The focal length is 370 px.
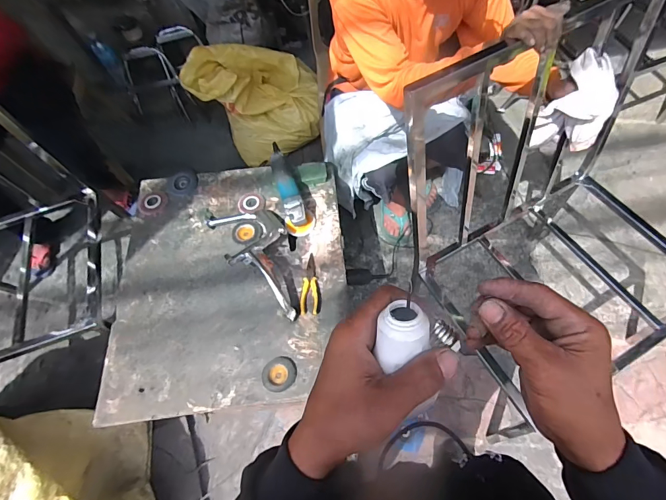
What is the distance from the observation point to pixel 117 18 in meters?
1.463

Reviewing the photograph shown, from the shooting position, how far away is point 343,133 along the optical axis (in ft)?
3.742

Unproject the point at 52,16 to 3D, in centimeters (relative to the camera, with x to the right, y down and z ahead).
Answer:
(-100.3, -84.5, 138.6)

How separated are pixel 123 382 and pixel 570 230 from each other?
5.267 ft

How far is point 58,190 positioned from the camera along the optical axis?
60.62 inches

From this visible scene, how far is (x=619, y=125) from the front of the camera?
1.535 m

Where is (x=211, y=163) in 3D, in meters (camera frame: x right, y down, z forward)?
(-0.600, -0.437, 1.893)

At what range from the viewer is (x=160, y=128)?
1725 mm

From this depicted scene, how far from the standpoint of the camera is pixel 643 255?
4.225 feet

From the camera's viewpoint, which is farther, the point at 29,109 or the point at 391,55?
the point at 29,109

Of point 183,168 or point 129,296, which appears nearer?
point 129,296

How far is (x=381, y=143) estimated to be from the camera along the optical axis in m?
1.094

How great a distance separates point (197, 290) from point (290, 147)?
2.518 feet

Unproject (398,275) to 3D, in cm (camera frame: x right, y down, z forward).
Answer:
(26.3, 9.7, 144.7)

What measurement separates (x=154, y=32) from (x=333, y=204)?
1.084 metres

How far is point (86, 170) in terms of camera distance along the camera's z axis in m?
1.465

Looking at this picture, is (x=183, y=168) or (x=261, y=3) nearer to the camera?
(x=261, y=3)

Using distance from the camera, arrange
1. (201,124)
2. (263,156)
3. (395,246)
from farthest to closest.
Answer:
(201,124), (263,156), (395,246)

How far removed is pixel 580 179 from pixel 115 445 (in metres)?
1.622

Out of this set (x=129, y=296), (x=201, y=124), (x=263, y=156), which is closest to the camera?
(x=129, y=296)

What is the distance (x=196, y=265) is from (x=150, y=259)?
134mm

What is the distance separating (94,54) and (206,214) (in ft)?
3.100

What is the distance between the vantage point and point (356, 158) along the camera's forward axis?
1.140 m
